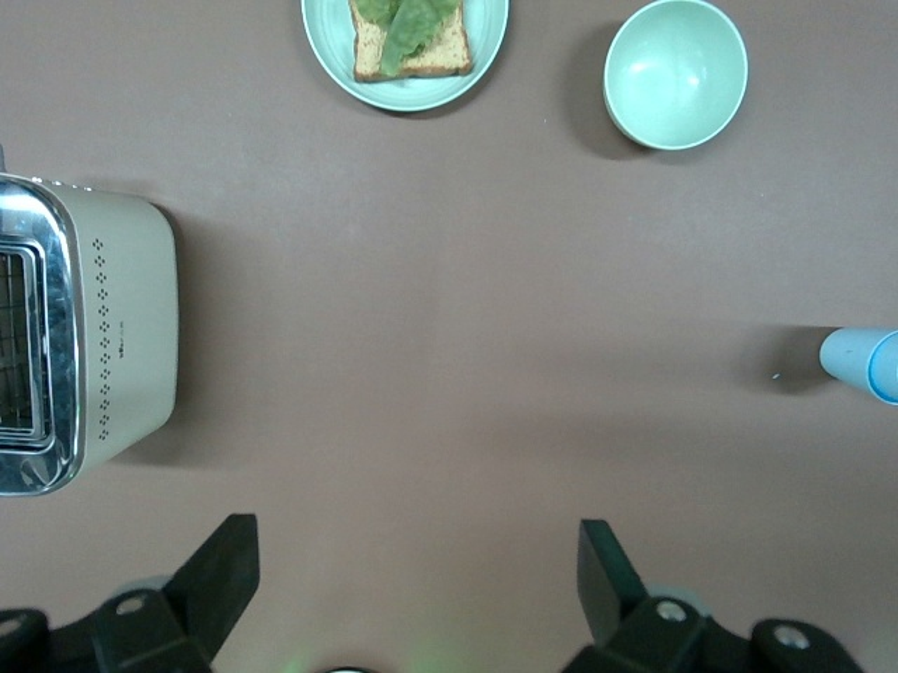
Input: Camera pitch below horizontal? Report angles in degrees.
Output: 82
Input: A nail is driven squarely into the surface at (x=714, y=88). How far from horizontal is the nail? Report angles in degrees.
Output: 40
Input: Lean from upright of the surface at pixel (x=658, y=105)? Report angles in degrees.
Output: 85
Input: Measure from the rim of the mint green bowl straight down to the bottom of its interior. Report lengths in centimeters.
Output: 3.9
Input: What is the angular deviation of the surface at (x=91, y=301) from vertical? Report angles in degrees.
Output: 1
